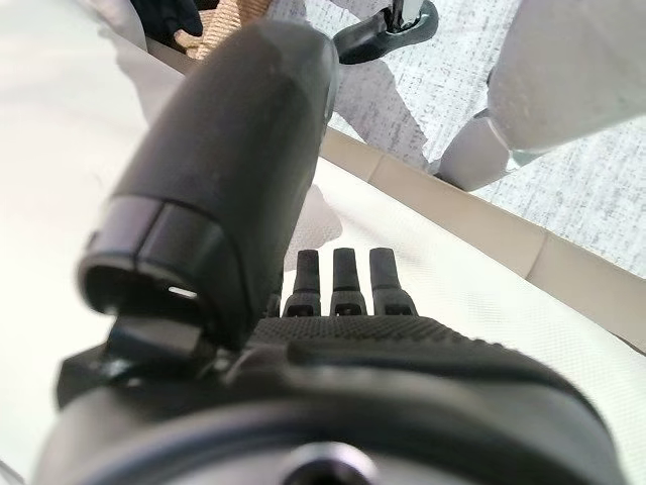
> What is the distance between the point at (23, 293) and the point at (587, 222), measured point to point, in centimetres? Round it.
85 centimetres
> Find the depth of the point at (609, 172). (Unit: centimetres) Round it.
55 centimetres
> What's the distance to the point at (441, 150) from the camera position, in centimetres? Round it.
62 centimetres
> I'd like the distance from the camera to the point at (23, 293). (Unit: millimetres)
288 millimetres
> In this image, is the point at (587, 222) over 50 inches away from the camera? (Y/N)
N
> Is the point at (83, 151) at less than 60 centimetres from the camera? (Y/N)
Y
